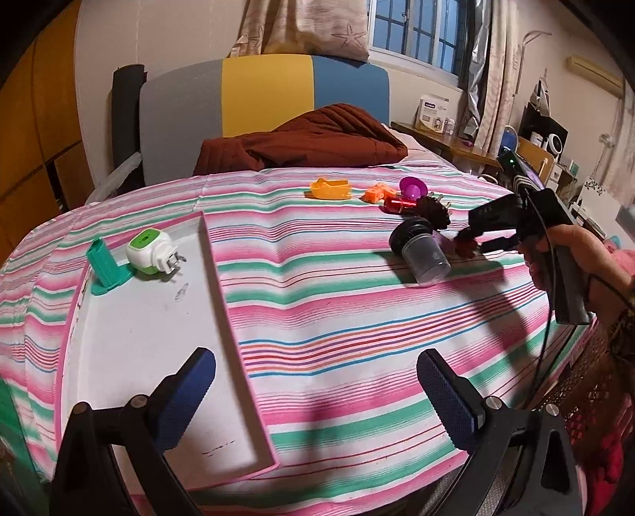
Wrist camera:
Query: How far back from the spot at <398, 329> is the spot at <356, 187> along the optical axis?
Result: 0.224 metres.
Query: How far back from the spot at <203, 334> is the spot at <459, 116> along the optical axis?
Result: 1.038 metres.
Query: How far back from the spot at <201, 376> is the spot at <196, 249> along the optical axis?
Result: 0.183 metres.
